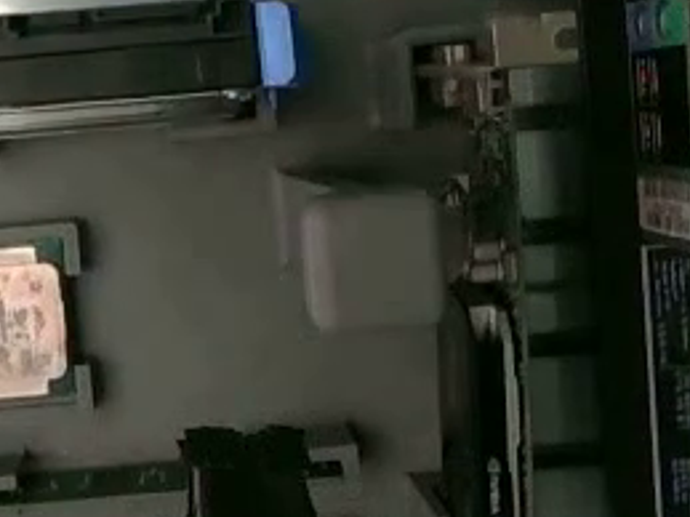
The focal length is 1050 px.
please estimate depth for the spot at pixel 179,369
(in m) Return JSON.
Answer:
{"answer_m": 0.358}
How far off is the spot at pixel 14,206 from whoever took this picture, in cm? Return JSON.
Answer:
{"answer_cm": 34.2}
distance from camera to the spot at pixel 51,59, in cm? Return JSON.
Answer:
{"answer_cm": 19.8}
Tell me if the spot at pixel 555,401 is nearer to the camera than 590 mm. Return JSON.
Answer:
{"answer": true}
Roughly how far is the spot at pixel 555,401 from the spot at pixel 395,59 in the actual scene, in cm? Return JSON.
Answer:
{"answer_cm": 13.8}
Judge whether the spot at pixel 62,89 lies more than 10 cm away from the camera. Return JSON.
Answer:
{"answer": true}
